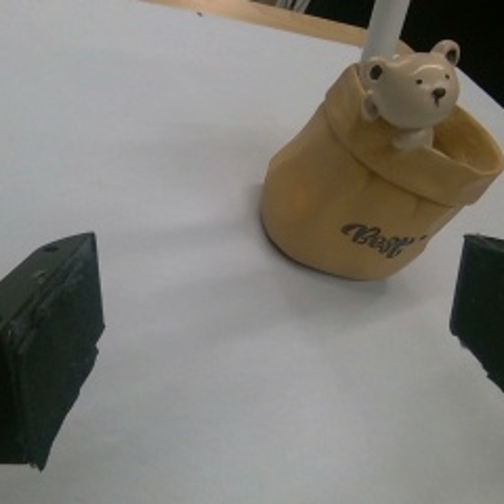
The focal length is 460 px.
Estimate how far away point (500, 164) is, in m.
0.187
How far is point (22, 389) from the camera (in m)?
0.066
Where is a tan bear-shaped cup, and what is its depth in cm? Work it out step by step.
Position in the image: (393, 160)
Edge pixels: (284, 253), (459, 90)
Size in pixels = √((459 - 284)² + (253 - 90)²) = 239 px
Real size ≈ 9.4 cm
Depth = focal length × real size / size in pixels = 460 × 9.4 / 239 = 18.1 cm
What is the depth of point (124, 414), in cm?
13.6
